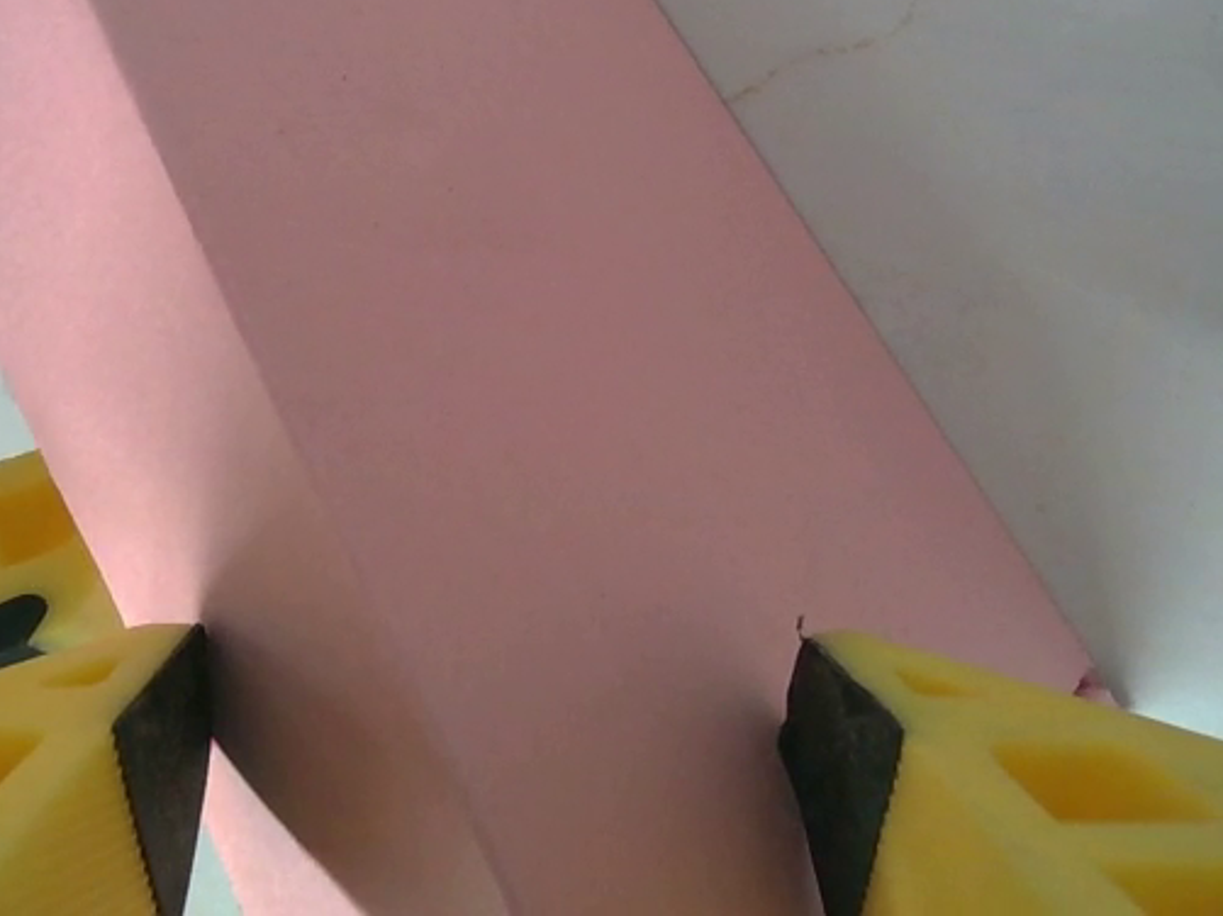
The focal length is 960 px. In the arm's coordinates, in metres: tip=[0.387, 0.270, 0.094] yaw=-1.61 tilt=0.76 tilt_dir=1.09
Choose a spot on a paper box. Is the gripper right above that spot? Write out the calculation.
Paper box: pixel (456, 308)
Going straight down, the gripper lands at: (510, 673)
Offset right in the image ≈ -0.011 m
Offset up in the image ≈ 0.035 m
Image right, in the arm's axes = (cos(yaw), sin(yaw)) = (cos(-1.61), sin(-1.61)) = (-0.039, -0.999)
Image up, in the arm's axes = (-sin(yaw), cos(yaw)) = (0.999, -0.039)
Move = offset right × image right + offset up × image up = -0.011 × (-0.039, -0.999) + 0.035 × (0.999, -0.039) = (0.035, 0.010) m
New position = tip + move = (0.387, 0.270) + (0.035, 0.010) = (0.422, 0.280) m
Distance to move = √(0.035² + 0.010²) = 0.036 m
Lined up (within 0.02 m)? 0.036 ≥ 0.02, so no
